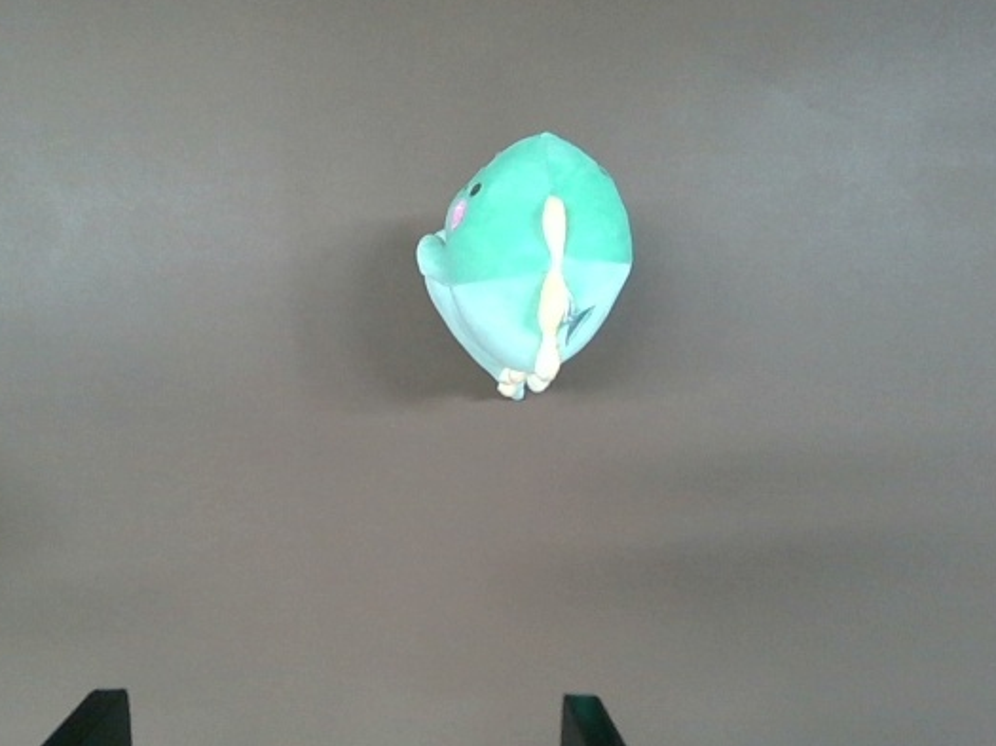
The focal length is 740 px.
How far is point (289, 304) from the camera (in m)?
0.561
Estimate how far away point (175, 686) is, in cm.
62.1
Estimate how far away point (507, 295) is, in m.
0.397
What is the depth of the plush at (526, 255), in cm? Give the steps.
Real span ≈ 10.9 cm
Edge pixels: (461, 189), (599, 328)
Apparent span = √((599 - 461)² + (328 - 189)²) = 196 px
Distance = focal length · real span / apparent span = 740 · 10.9 / 196 = 41.2 cm
